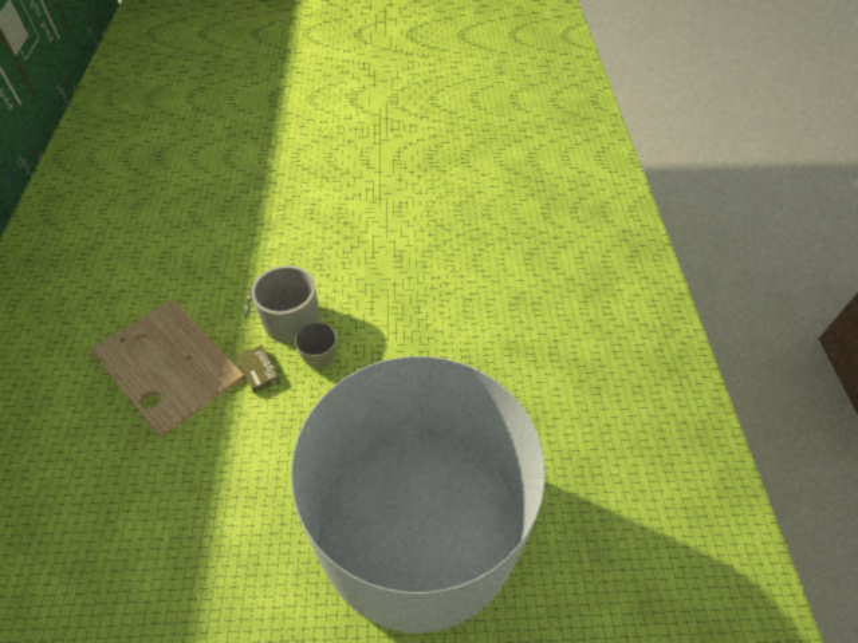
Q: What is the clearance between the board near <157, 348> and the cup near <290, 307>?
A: 6 cm
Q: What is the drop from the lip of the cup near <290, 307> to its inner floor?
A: 7 cm
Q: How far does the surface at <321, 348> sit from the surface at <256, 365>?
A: 9 cm
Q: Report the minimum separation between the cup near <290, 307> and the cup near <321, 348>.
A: 1 cm
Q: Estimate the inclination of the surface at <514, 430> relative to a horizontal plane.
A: 89 degrees
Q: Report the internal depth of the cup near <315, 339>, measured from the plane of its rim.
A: 4 cm
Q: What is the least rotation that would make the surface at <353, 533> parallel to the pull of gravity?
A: 90 degrees
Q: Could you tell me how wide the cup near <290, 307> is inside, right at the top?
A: 8 cm
